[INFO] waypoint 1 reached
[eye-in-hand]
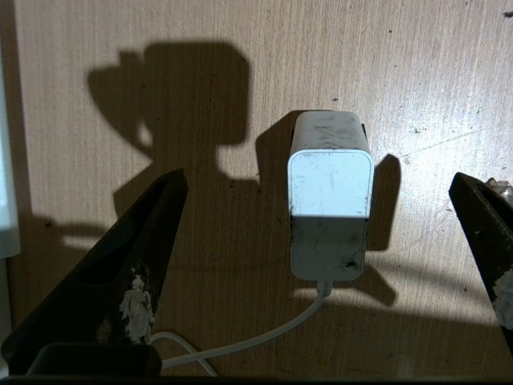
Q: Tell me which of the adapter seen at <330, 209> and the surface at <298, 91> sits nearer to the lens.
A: adapter seen at <330, 209>
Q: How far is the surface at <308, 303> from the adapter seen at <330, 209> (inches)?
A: 3.4
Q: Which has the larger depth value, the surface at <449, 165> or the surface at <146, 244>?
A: surface at <449, 165>
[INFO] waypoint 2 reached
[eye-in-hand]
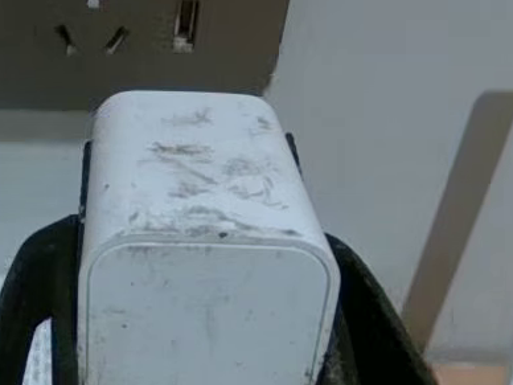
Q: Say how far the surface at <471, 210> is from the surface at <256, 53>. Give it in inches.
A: 3.7
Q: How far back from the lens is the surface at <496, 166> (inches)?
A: 11.0
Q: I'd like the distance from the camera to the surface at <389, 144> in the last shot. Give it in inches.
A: 10.6
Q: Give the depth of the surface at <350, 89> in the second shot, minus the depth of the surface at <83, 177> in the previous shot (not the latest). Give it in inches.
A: 2.6
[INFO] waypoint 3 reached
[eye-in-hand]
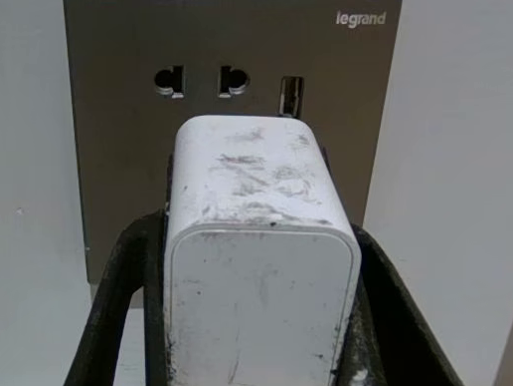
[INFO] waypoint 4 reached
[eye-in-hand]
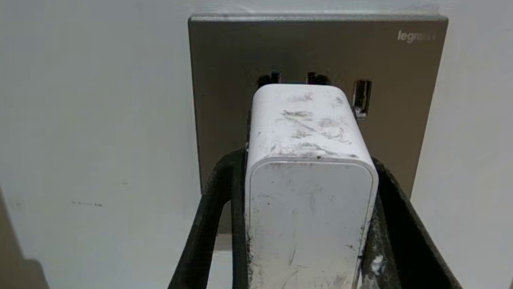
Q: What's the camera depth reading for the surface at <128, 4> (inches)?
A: 6.0
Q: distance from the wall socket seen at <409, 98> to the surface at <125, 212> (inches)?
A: 4.8
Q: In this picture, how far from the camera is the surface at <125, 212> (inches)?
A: 7.2
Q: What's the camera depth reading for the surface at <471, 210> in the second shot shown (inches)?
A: 11.3
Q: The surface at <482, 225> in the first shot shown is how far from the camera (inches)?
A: 3.8
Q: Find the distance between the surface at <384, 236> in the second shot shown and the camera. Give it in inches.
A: 11.3
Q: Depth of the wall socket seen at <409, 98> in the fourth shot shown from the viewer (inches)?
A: 6.2
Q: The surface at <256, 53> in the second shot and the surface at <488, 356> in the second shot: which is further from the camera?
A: surface at <488, 356> in the second shot
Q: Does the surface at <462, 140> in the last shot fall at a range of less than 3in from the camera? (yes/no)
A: No.
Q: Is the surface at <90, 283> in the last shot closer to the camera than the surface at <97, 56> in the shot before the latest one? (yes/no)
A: No.
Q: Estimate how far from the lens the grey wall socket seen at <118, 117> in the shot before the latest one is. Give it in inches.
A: 6.9
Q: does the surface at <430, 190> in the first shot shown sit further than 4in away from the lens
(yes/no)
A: Yes.
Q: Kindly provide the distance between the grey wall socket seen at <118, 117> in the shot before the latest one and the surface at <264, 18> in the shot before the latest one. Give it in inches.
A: 1.8
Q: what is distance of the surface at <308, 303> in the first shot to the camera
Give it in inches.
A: 7.2
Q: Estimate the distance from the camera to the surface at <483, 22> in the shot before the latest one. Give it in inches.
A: 7.4
